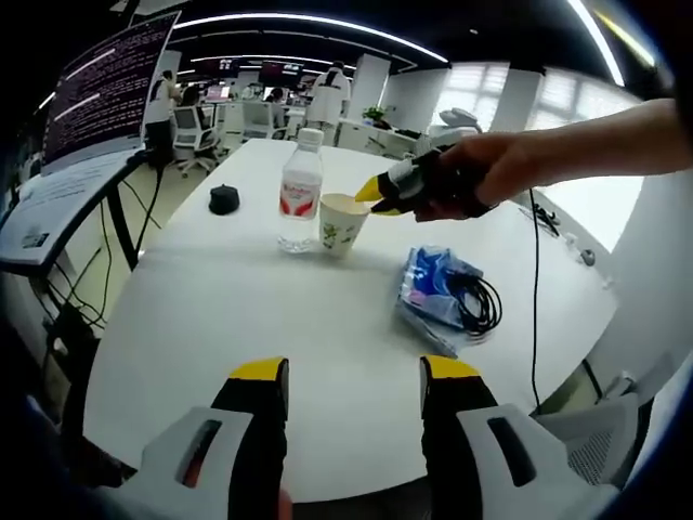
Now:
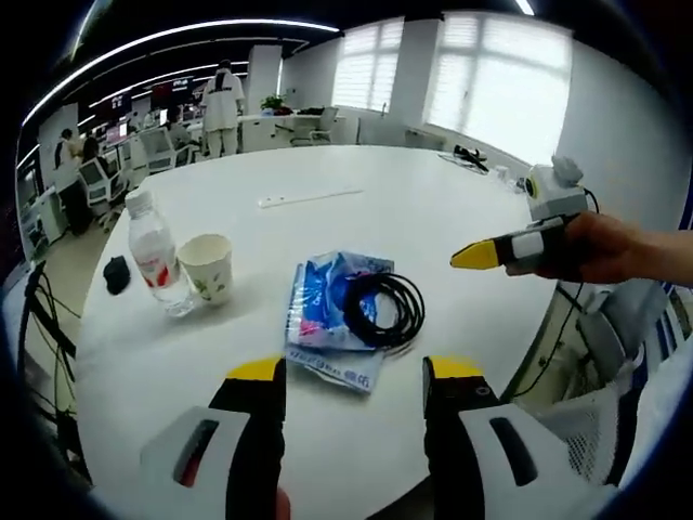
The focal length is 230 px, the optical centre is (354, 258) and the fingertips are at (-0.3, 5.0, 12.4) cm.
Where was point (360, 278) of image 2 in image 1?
[457, 275]
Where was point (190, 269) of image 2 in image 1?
[327, 213]
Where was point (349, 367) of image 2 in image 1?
[441, 335]
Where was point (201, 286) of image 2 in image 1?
[331, 232]
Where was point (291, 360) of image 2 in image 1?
[405, 312]
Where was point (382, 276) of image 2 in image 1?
[474, 279]
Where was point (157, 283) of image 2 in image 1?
[294, 212]
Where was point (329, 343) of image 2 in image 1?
[434, 311]
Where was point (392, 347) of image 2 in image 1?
[472, 334]
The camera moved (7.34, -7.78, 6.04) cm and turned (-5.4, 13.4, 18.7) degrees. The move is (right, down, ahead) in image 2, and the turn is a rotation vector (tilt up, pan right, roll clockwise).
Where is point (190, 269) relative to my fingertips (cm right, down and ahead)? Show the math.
Same point in image 1: (327, 213)
Lens distortion: too large to triangulate
Depth by eye ≈ 22.3 cm
Right of the camera ≈ -19.6 cm
Down from the camera ≈ 1.3 cm
Offset = (right, down, depth) - fingertips = (-19.6, 1.3, 22.3) - (-0.3, 5.0, 12.4) = (-19.3, -3.7, 9.9) cm
Between the fingers? no
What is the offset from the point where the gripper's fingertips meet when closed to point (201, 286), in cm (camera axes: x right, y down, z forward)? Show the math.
Same point in image 1: (331, 232)
Lens distortion: too large to triangulate
Depth by eye ≈ 24.3 cm
Right of the camera ≈ -19.3 cm
Down from the camera ≈ 3.5 cm
Offset = (right, down, depth) - fingertips = (-19.3, 3.5, 24.3) - (-0.3, 5.0, 12.4) = (-19.0, -1.5, 11.9) cm
Between the fingers? no
